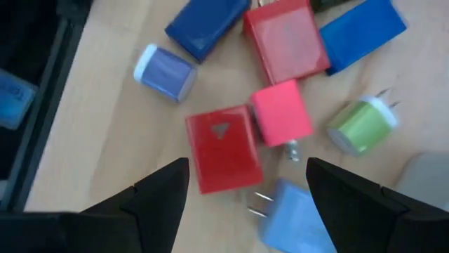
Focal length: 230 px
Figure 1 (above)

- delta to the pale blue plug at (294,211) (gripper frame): 3.3 centimetres to the right, 4.6 centimetres down, 2.1 centimetres forward
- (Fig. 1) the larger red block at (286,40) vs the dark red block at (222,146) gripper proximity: the dark red block
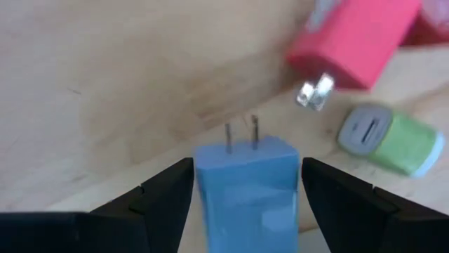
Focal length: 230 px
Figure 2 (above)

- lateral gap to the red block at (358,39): 3.7 centimetres to the right
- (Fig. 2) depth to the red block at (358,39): 8.1 centimetres
